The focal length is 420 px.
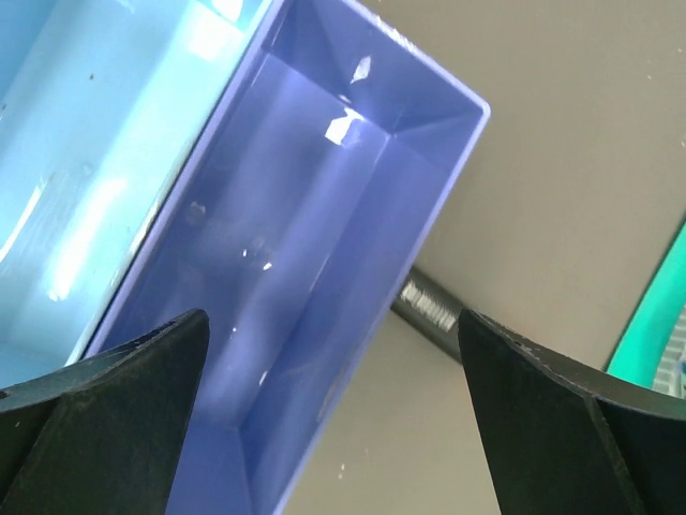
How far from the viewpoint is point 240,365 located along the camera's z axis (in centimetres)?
19.6

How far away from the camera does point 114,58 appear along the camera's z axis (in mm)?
164

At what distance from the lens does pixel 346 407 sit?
21.7cm

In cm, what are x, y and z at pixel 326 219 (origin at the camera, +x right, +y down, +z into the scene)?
(-0.8, -2.0, 19.9)

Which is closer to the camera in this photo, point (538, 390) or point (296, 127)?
point (538, 390)

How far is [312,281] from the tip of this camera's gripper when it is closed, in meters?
0.05

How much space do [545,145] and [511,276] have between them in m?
0.07

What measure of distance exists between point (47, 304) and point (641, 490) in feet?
0.65

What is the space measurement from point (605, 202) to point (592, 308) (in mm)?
65

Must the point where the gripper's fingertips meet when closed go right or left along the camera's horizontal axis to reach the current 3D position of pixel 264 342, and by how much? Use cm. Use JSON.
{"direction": "left", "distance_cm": 3.3}

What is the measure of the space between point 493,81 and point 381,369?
16.2 centimetres

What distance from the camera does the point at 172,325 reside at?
122 millimetres

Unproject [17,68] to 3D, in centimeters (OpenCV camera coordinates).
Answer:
(-12.2, -7.2, 15.5)

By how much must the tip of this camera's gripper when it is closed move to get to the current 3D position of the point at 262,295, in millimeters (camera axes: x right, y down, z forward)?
(-34, -4, 45)

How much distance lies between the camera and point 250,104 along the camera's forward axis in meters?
0.18

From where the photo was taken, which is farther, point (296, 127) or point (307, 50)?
point (296, 127)

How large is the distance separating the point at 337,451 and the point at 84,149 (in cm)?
18.3

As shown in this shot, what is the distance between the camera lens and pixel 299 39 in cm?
15.9

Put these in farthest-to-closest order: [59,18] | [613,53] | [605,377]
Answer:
[613,53], [59,18], [605,377]

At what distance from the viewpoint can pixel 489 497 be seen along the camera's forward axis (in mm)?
252

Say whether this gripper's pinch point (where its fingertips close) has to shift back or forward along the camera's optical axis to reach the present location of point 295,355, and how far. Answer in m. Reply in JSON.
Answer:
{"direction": "forward", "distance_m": 0.038}

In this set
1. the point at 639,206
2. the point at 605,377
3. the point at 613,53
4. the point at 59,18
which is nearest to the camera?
the point at 605,377

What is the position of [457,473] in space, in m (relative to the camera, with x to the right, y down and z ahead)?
(0.067, 0.124, 0.243)

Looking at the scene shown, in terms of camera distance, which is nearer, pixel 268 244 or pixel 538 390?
pixel 538 390

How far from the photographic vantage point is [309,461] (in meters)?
0.21

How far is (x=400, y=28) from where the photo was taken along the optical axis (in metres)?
0.20
